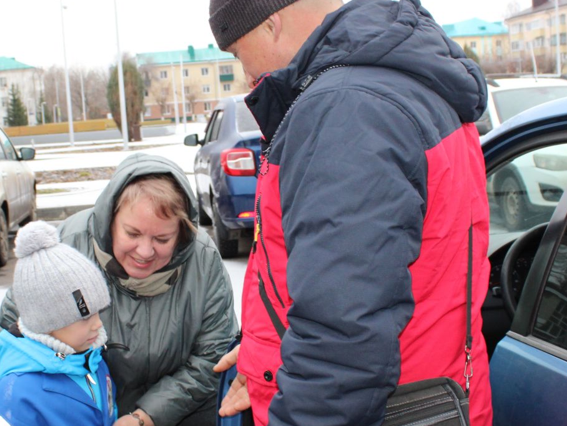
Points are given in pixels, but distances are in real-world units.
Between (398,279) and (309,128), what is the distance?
0.32m

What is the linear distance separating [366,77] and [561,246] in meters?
0.79

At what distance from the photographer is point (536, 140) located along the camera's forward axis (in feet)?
8.37

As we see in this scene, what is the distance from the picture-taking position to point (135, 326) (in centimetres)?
234

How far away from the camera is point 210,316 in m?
2.44

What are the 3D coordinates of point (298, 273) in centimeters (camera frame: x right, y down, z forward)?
(3, 10, 144)

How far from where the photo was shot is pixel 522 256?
2.78 m

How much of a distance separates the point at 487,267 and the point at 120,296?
107 centimetres

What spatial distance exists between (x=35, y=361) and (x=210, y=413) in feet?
2.45

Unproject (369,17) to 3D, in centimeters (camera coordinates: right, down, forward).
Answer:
(16, -37, 162)

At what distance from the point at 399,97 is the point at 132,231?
97 centimetres

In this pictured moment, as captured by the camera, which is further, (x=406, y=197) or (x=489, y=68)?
(x=489, y=68)

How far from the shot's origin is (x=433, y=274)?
1.55 meters

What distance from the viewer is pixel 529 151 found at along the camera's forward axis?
264 cm

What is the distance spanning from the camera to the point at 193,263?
2.41 m

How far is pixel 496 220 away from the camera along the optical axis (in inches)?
159

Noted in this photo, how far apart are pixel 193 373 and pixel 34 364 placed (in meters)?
0.56

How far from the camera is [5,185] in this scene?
377 inches

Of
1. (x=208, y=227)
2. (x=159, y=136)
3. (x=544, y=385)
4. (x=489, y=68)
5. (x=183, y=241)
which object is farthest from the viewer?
(x=489, y=68)

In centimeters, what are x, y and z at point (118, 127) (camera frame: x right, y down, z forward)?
(-954, -491, 4716)

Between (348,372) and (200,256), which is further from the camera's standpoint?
(200,256)

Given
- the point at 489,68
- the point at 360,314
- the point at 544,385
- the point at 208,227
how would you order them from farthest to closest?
1. the point at 489,68
2. the point at 208,227
3. the point at 544,385
4. the point at 360,314

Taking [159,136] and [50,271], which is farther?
[159,136]
